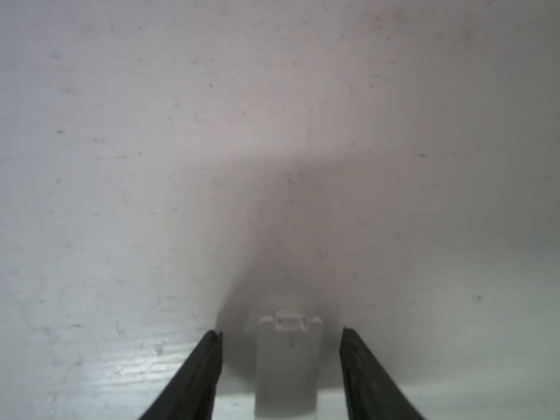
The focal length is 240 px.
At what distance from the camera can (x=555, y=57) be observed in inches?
3.84

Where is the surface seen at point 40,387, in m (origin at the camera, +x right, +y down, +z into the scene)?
(-0.092, 0.064, 0.093)

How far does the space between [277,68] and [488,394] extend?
159 millimetres

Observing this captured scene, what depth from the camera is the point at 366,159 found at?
0.314 feet

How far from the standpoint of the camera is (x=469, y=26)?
0.095 m

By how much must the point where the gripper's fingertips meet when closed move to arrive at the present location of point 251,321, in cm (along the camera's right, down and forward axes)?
(-1.1, -0.6, 0.3)

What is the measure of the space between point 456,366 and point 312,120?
0.384 ft

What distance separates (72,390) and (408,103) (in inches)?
6.73

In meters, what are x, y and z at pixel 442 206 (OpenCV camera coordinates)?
(0.068, -0.001, 0.098)

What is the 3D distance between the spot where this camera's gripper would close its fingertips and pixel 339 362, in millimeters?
29

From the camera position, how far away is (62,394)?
9.4 centimetres

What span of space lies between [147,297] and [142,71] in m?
0.081

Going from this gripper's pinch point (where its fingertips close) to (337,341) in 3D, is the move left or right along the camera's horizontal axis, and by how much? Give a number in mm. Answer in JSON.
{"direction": "right", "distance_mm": 25}

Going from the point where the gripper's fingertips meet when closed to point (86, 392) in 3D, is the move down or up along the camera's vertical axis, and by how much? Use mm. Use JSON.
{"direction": "down", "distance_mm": 18}

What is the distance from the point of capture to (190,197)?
92 millimetres

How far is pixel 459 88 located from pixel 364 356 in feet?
0.343

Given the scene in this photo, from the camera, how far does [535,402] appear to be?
0.105 m

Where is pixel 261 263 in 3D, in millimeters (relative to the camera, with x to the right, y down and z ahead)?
(-7, 20, 96)

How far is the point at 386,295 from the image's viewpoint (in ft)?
0.329

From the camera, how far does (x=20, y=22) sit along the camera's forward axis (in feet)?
0.279

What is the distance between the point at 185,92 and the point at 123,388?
111 millimetres

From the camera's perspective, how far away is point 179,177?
91 mm
